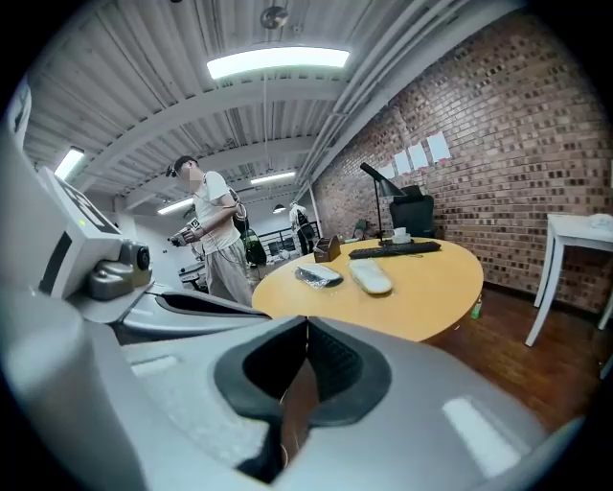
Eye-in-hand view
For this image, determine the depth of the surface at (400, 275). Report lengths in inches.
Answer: The estimated depth of the surface at (400, 275) from the camera is 17.1 in.
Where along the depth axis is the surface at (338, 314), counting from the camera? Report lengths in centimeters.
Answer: The surface at (338, 314) has a depth from the camera of 34.2 cm.
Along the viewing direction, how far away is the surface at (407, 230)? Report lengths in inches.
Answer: Relative to the camera, the surface at (407, 230) sits at a depth of 56.0 in.
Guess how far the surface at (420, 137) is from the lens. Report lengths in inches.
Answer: The distance from the camera to the surface at (420, 137) is 47.2 in.
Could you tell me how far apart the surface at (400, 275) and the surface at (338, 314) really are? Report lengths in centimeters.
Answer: The vector from the surface at (400, 275) to the surface at (338, 314) has a length of 26.3 cm.
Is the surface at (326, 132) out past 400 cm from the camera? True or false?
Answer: False.
